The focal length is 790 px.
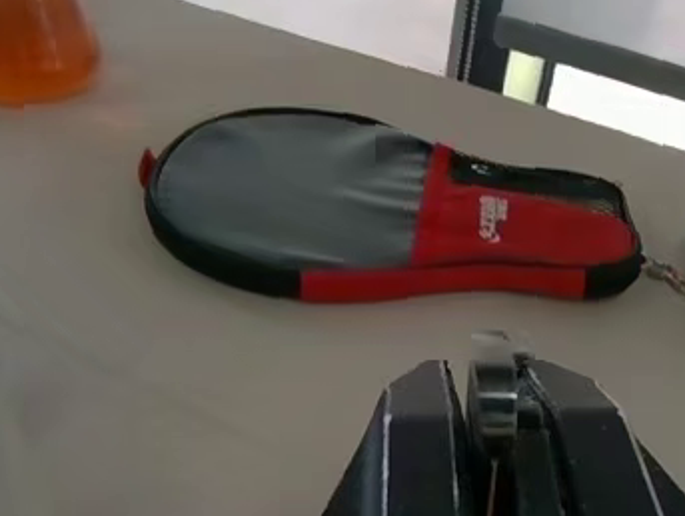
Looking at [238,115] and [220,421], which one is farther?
[238,115]

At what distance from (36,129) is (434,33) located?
469 mm

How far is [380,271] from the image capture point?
0.405m

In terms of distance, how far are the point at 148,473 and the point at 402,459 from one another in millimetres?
262

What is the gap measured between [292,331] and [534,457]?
320 millimetres

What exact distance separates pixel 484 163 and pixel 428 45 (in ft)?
1.341

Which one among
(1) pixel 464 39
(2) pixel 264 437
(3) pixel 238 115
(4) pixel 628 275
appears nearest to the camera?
(2) pixel 264 437

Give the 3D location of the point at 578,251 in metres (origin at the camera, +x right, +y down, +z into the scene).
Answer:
(0.126, -0.004, 0.417)

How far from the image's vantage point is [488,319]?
15.86 inches

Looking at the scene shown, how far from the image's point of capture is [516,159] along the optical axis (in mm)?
529

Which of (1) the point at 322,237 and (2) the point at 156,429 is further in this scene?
(1) the point at 322,237

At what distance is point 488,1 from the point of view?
2.537 feet

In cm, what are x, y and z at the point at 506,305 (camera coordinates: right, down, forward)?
(8.7, 2.5, 41.3)

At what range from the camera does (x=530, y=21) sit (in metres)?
0.768

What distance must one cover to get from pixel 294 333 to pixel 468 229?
0.380 feet

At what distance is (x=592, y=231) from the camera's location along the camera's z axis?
0.427 metres

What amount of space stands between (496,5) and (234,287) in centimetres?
49.0

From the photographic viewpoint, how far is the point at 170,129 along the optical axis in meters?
0.540

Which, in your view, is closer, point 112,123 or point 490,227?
point 490,227

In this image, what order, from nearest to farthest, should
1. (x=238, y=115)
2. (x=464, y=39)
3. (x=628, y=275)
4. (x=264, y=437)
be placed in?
(x=264, y=437), (x=628, y=275), (x=238, y=115), (x=464, y=39)

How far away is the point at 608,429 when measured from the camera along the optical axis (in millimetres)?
72

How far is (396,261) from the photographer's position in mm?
413

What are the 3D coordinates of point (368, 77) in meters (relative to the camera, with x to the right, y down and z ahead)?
(0.021, -0.139, 0.625)
